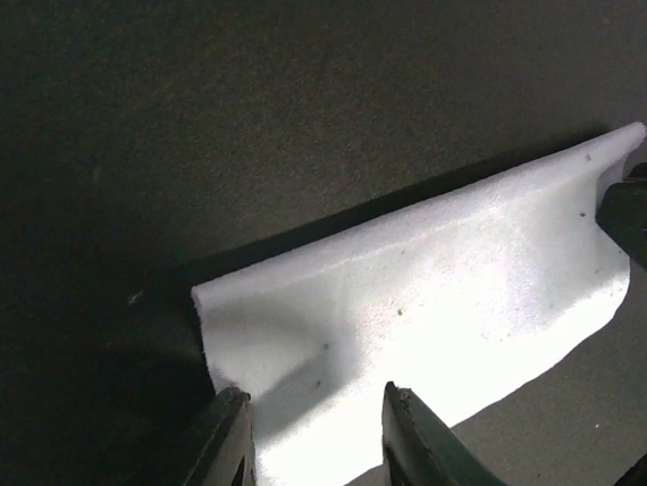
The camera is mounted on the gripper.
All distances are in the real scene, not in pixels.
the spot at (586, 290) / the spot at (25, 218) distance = 6.2 in
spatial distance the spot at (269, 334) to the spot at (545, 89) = 4.0 in
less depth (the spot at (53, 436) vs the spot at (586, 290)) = the spot at (53, 436)
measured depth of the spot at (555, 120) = 5.1 in
